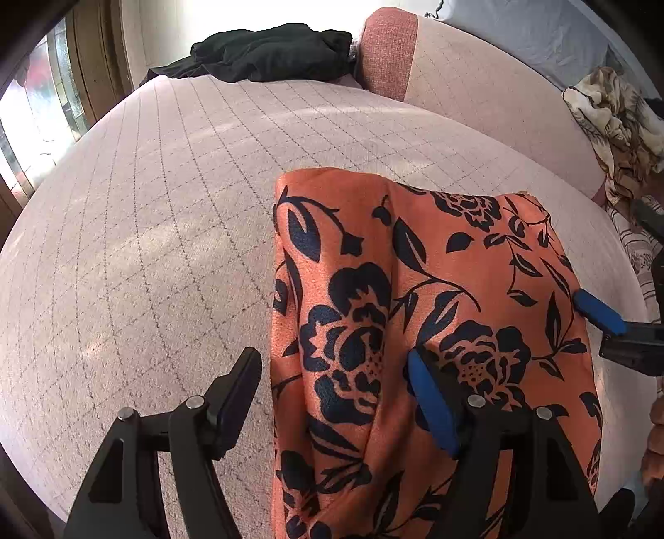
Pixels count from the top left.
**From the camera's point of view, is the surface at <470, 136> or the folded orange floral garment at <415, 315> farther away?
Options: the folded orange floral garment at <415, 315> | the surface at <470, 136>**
the surface at <470, 136>

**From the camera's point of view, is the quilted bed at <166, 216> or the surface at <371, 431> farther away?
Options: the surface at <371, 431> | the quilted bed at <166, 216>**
the quilted bed at <166, 216>

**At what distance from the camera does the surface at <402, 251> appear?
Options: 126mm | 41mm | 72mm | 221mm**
126mm

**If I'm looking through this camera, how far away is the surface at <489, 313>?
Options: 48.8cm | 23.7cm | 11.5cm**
11.5cm

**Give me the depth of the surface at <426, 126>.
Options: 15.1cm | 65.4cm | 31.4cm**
31.4cm

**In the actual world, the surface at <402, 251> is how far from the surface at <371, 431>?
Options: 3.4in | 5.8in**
3.4in

